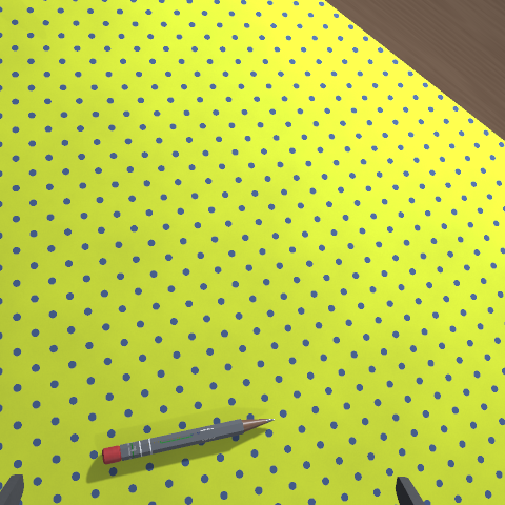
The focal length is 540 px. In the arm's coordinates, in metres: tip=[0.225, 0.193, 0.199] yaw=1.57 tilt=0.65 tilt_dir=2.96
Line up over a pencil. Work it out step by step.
Pencil: pixel (180, 440)
Going straight down, the gripper lands at: (172, 443)
Offset right in the picture ≈ 0.005 m
Offset up in the picture ≈ 0.002 m
Picture right, in the arm's axes = (cos(yaw), sin(yaw)) = (cos(1.57), sin(1.57)) = (0.001, 1.000)
Picture up, in the arm's axes = (-sin(yaw), cos(yaw)) = (-1.000, 0.001)
Move = offset right * picture right + offset up * picture up = 0.005 * (0.001, 1.000) + 0.002 * (-1.000, 0.001) = (-0.002, 0.005) m
New position = tip + move = (0.225, 0.193) + (-0.002, 0.005) = (0.223, 0.198) m
Distance to move = sqrt((-0.002)^2 + 0.005^2) = 0.005 m
Lined up before the move (within 0.02 m)? 0.005 < 0.02, so yes
